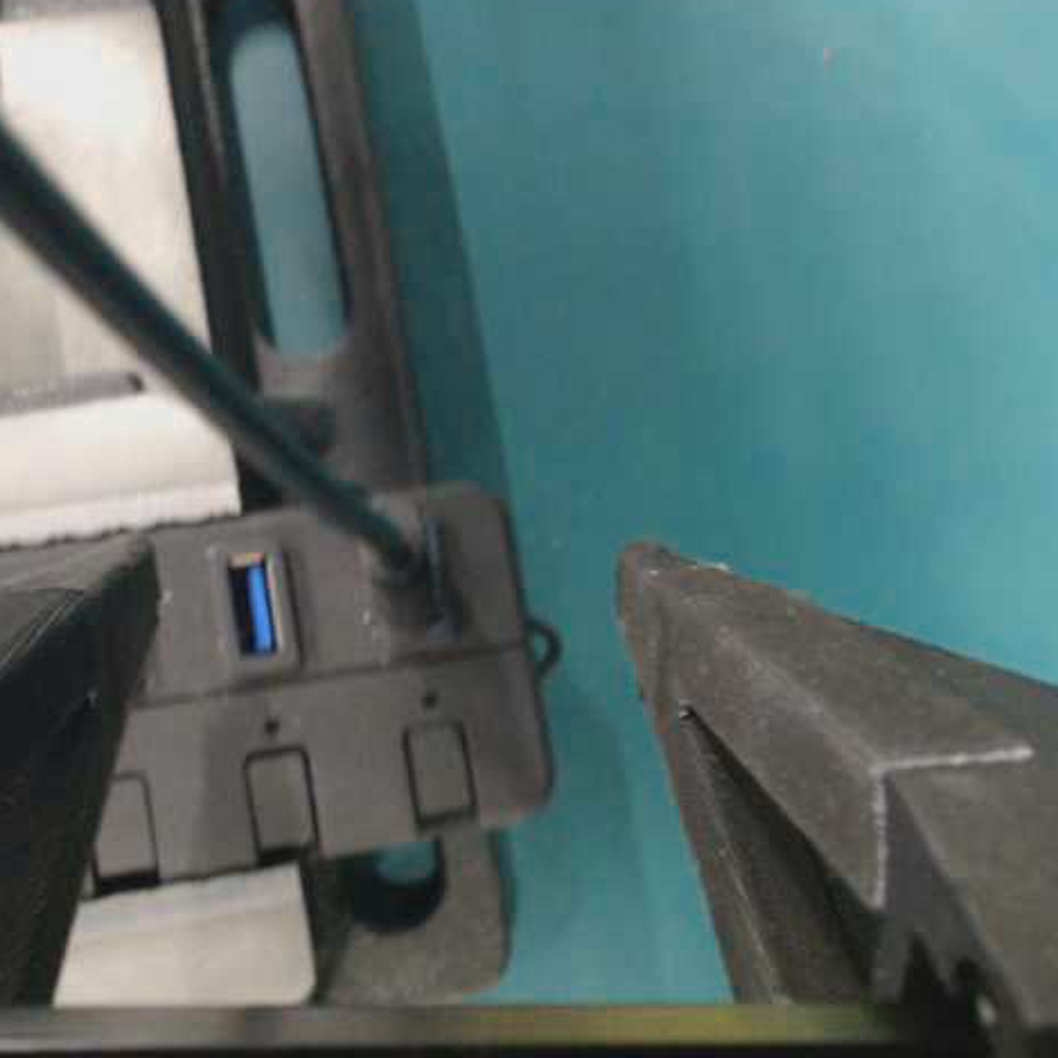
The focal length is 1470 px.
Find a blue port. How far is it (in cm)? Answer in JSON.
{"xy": [251, 594], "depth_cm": 19.2}
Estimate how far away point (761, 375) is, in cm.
25.5
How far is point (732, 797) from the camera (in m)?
0.133
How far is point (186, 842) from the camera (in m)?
0.185
